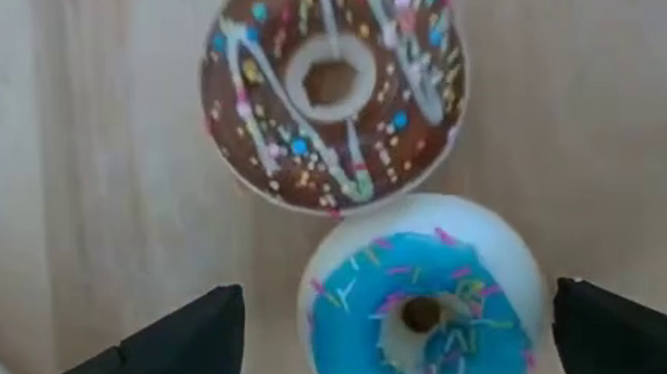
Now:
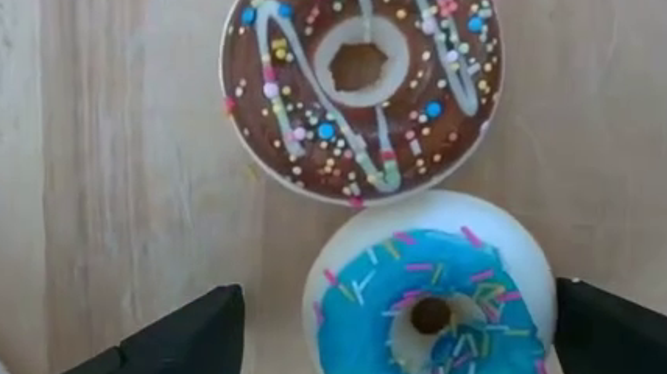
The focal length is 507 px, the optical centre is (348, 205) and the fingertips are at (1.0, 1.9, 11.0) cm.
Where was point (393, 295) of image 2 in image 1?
[377, 299]
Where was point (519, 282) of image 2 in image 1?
[499, 276]
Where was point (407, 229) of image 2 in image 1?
[386, 234]
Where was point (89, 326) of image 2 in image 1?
[95, 341]
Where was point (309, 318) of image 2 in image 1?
[303, 325]
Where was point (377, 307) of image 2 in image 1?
[364, 311]
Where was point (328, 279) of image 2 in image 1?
[315, 288]
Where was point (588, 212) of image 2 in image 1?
[565, 208]
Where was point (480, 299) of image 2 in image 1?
[463, 296]
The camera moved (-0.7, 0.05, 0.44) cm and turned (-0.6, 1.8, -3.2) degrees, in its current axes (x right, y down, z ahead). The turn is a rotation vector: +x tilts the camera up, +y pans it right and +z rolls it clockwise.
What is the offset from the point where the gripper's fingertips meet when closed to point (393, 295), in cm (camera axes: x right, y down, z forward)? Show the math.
In image 1: (377, 299)
Lens distortion: small
Without the rotation = (377, 299) rotated by (0.6, -1.8, 3.2) degrees = (356, 294)
Parallax in x = 356 - 393 = -37 px
Pixels from centre = 356 - 348 = 8 px
Depth = (focal length · move right - pixels from centre · move ahead) / parallax = (507 · (-0.7) - 8 · 0.44) / (-37) = (-354.9 - 3.52) / (-37) = -358.42 / (-37) = 9.7 cm
Right of the camera = (x - centre x) · depth / focal length = (393 - 348) · 9.7 / 507 = 0.9 cm
Down from the camera = (y - centre y) · depth / focal length = (295 - 205) · 9.7 / 507 = 1.7 cm
Offset = (right, down, depth) - fingertips = (0.9, 1.7, 9.7) - (1.0, 1.9, 11.0) = (-0.1, -0.2, -1.3) cm
Is that point where the fingertips would close? yes
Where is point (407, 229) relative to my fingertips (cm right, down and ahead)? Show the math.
In image 1: (386, 234)
Lens distortion: small
Without the rotation = (386, 234) rotated by (0.6, -1.8, 3.2) degrees = (368, 230)
Parallax in x = 368 - 407 = -39 px
Pixels from centre = 368 - 348 = 20 px
Depth = (focal length · move right - pixels from centre · move ahead) / parallax = (507 · (-0.7) - 20 · 0.44) / (-39) = (-354.9 - 8.8) / (-39) = -363.7 / (-39) = 9.3 cm
Right of the camera = (x - centre x) · depth / focal length = (407 - 348) · 9.3 / 507 = 1.1 cm
Down from the camera = (y - centre y) · depth / focal length = (229 - 205) · 9.3 / 507 = 0.4 cm
Offset = (right, down, depth) - fingertips = (1.1, 0.4, 9.3) - (1.0, 1.9, 11.0) = (0.1, -1.5, -1.7) cm
Is that point where the fingertips would close? no
